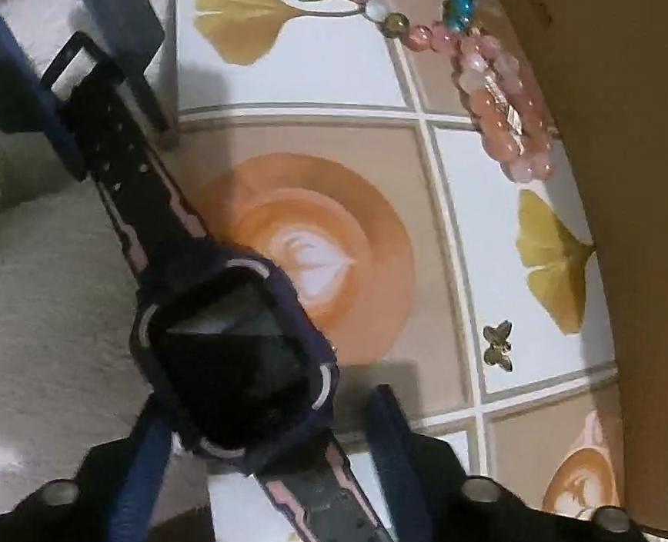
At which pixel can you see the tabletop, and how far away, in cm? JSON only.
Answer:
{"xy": [348, 147], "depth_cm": 14.7}

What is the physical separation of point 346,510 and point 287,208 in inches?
3.33

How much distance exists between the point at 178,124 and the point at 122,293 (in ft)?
0.184

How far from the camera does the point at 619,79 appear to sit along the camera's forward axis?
0.124 metres

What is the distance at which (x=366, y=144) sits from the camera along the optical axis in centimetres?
14.9

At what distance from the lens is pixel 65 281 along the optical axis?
13.6 cm

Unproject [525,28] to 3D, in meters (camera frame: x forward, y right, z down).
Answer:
(0.164, 0.081, -0.098)

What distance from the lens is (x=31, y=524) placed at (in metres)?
0.059

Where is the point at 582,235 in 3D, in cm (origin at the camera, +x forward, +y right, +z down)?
(16.1, 9.4, -1.4)

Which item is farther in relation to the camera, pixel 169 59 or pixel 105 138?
pixel 169 59

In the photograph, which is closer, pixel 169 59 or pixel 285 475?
pixel 285 475

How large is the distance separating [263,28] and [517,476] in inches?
6.85

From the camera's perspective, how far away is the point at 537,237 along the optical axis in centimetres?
15.8

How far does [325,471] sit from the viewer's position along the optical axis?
0.352 ft

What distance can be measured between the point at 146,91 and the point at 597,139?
0.480 feet

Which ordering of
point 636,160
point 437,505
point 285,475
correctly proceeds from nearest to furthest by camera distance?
point 437,505 → point 285,475 → point 636,160

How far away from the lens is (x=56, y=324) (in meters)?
0.132

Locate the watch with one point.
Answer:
(239, 370)

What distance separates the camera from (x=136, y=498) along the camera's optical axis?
0.251ft
